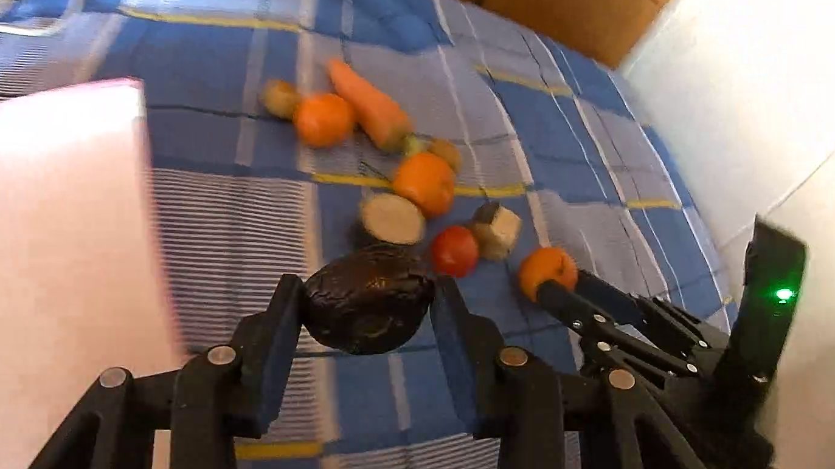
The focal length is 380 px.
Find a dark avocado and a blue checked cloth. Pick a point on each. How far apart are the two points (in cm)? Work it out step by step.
Dark avocado: at (369, 307), depth ~ 10.8 cm
Blue checked cloth: at (223, 54), depth ~ 26.5 cm
Gap in the image plane ~ 17.8 cm
Depth gap = 26.5 - 10.8 = 15.7 cm
Total distance = sqrt(gap in the image plane**2 + depth gap**2) = sqrt(17.8**2 + 15.7**2) = 23.7 cm
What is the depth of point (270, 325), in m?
0.086
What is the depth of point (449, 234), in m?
0.208
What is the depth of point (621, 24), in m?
0.521
